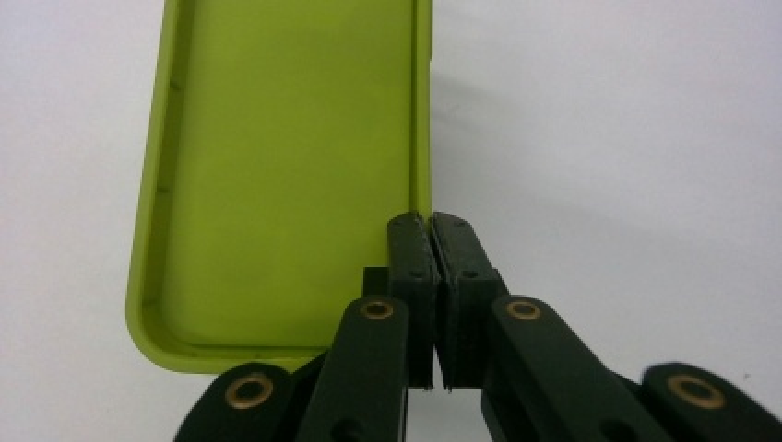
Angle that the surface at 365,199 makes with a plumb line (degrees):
76
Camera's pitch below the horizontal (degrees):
72
